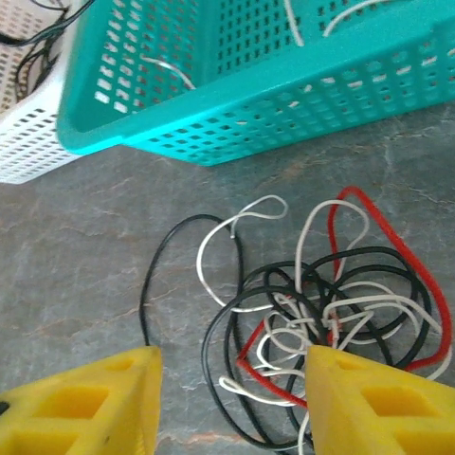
<question>Measuring sideways from the teal basket at (x=341, y=95), which edge of the frame, right or left, could a ruler reach only in the longest distance?</question>
<answer>Left.</answer>
<question>Suppose the teal basket at (x=341, y=95) gets flicked horizontally so it leaves the picture as soon as possible. Does it go right or left?</question>
<answer>Right.</answer>
